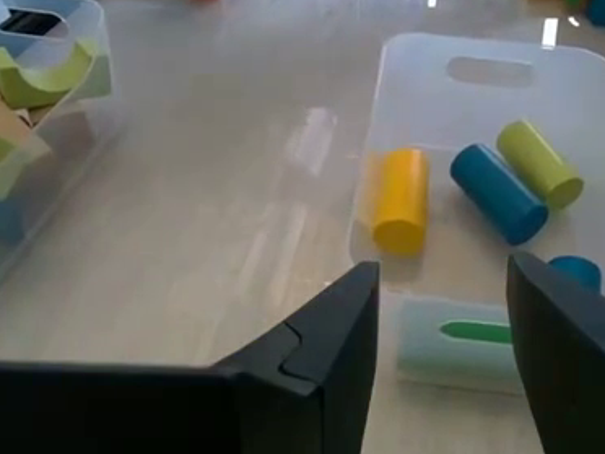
Imagine arms parked at each side of the frame. Which arm, left or right, would need to stretch more to reach the blue cylinder @ column 506, row 200?
(A) left (B) right
Answer: A
Suppose the yellow cylinder @ column 400, row 207 and the blue cylinder @ column 506, row 200 switched positions. On which side of the yellow cylinder @ column 400, row 207 would the blue cylinder @ column 506, row 200 then be, left or right?
(A) right (B) left
Answer: B
If this image were projected onto a thin translucent screen, which side of the yellow-green cylinder @ column 545, row 173 would the yellow cylinder @ column 400, row 207 seem to be on, left or right, to someone standing beside the projector?
(A) right (B) left
Answer: B
